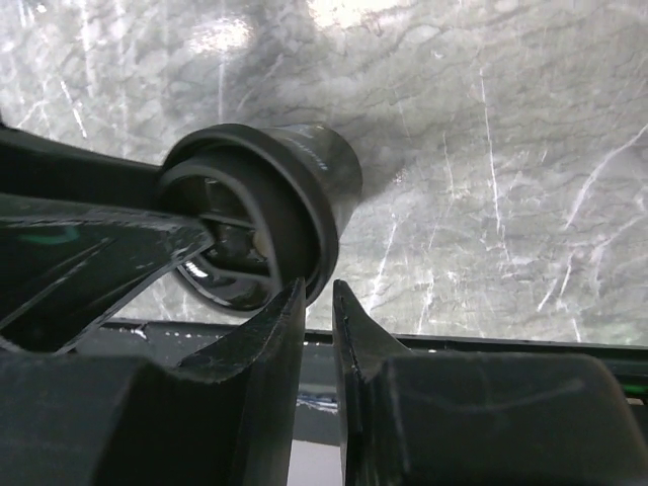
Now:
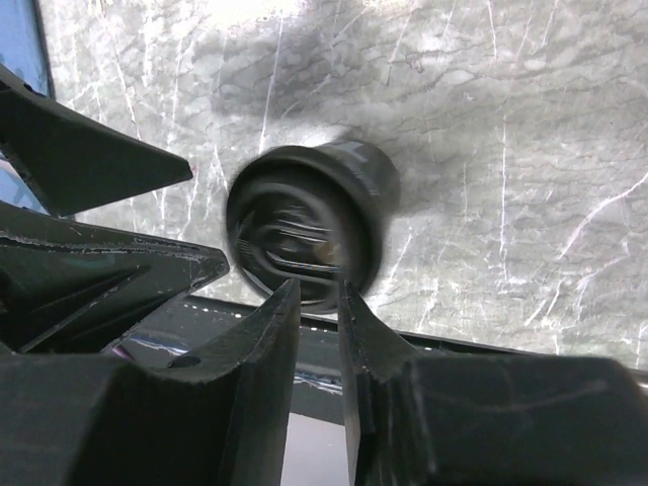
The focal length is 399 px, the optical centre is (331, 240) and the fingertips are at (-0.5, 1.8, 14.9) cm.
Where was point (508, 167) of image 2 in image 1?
[493, 130]
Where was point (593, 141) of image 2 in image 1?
[586, 84]
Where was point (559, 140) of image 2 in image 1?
[546, 89]
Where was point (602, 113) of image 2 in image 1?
[593, 50]
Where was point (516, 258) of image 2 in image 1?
[517, 234]
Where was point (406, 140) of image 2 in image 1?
[375, 115]
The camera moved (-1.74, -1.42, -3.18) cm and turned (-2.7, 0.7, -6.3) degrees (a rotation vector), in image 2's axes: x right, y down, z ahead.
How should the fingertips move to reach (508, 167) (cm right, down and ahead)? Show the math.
Same point in image 1: (493, 130)
Lens distortion: small
Corrected for the turn = (493, 130) rotated by (2.7, -0.7, 6.3) degrees = (502, 129)
Parallax in y = 129 − 167 = -38 px
Pixels from centre = 129 − 240 = -111 px
Depth = (focal length × move down − pixels from centre × move ahead) ÷ parallax = (399 × (-1.42) − (-111) × (-3.18)) ÷ (-38) = (-566.58 − 352.98) ÷ (-38) = -919.56 ÷ (-38) = 24.2 cm
Right of the camera = (x − centre x) × depth ÷ focal length = (508 − 331) × 24.2 ÷ 399 = 10.7 cm
Down from the camera = (y − centre y) × depth ÷ focal length = (167 − 240) × 24.2 ÷ 399 = -4.4 cm
From the fingertips = (right, down, depth) − fingertips = (10.7, -4.4, 24.2) − (-0.5, 1.8, 14.9) = (11.2, -6.2, 9.3) cm
Would closing now pinch that exact spot? no
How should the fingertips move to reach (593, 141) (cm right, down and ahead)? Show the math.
Same point in image 1: (586, 84)
Lens distortion: small
Corrected for the turn = (586, 84) rotated by (2.7, -0.7, 6.3) degrees = (600, 93)
Parallax in y = 93 − 141 = -48 px
Pixels from centre = 93 − 240 = -147 px
Depth = (focal length × move down − pixels from centre × move ahead) ÷ parallax = (399 × (-1.42) − (-147) × (-3.18)) ÷ (-48) = (-566.58 − 467.46) ÷ (-48) = -1034.04 ÷ (-48) = 21.5 cm
Right of the camera ≈ 14.3 cm
Down from the camera ≈ -5.4 cm
From the fingertips = (right, down, depth) − fingertips = (14.3, -5.4, 21.5) − (-0.5, 1.8, 14.9) = (14.8, -7.2, 6.6) cm
Would closing now pinch that exact spot? no
